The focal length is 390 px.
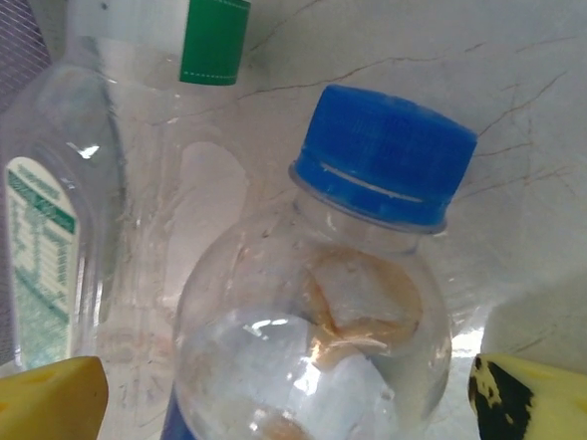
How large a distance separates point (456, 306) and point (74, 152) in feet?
0.319

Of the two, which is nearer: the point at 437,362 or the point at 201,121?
the point at 437,362

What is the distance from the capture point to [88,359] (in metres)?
0.085

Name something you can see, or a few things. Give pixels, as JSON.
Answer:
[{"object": "blue-capped bottle", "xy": [315, 365]}]

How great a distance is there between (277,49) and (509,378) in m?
0.097

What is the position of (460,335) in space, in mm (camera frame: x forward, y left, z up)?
(99, -42, -29)

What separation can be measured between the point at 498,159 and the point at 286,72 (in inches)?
2.32

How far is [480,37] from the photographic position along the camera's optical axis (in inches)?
3.24

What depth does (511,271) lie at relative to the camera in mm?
89

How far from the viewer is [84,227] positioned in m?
0.085

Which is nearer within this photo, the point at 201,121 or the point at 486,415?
the point at 486,415

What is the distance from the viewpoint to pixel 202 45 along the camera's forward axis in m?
0.081

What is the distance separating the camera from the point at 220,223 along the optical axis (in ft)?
0.448

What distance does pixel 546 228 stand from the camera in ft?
0.275

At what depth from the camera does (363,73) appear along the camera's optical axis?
0.097m

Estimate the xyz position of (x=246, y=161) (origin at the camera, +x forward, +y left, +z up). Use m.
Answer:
(0.124, 0.015, 0.018)

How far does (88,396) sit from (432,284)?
0.280 ft
